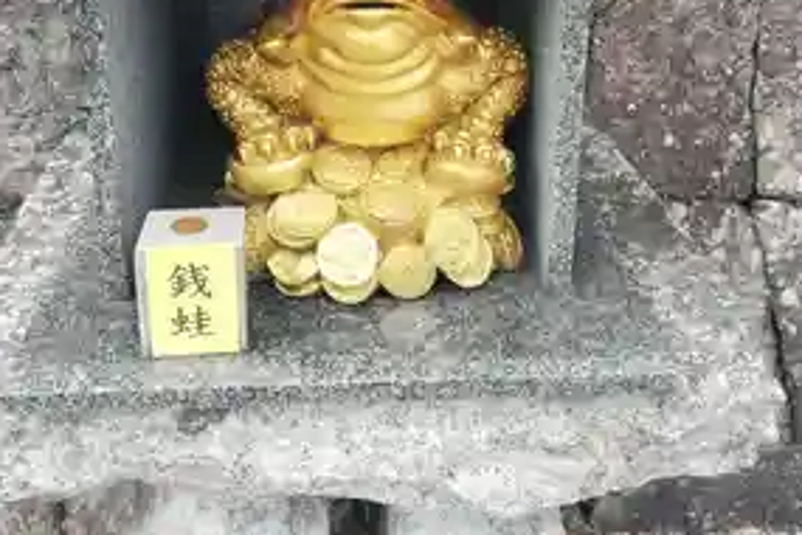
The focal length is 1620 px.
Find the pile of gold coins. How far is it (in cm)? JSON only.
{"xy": [378, 229], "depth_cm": 100.1}
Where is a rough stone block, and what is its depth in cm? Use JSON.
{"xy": [353, 375], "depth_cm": 92.6}
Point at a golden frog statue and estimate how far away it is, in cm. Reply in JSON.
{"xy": [372, 136], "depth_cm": 101.1}
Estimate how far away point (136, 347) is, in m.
0.947
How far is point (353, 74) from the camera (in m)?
0.994
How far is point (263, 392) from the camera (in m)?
0.920
